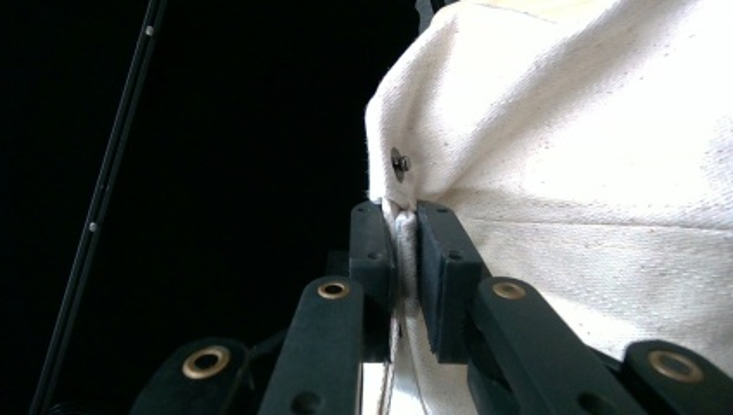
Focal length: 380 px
Work out how far the cloth @ x=401, y=241 is from the camera's viewpoint.
(A) 9.7 centimeters
(B) 20.1 centimeters
-> (A)
Work out whether the spot at x=94, y=353 or the spot at x=369, y=70 is the more distant one.
(A) the spot at x=94, y=353
(B) the spot at x=369, y=70
-> (B)
Depth-wise, the spot at x=154, y=329 or the spot at x=348, y=146: which comes first?
(A) the spot at x=154, y=329
(B) the spot at x=348, y=146
-> (A)
What is the direct line distance between the spot at x=114, y=142 and the cloth @ x=401, y=241?
(A) 46.3 centimeters
(B) 70.0 centimeters
(C) 105.9 centimeters
-> (C)
For this image, determine the depth of the spot at x=35, y=355.
(A) 178.6 centimeters
(B) 92.4 centimeters
(C) 47.8 centimeters
-> (B)
Is the spot at x=114, y=142 less than 62 centimeters out from the lens?
(A) Yes
(B) No
-> (B)
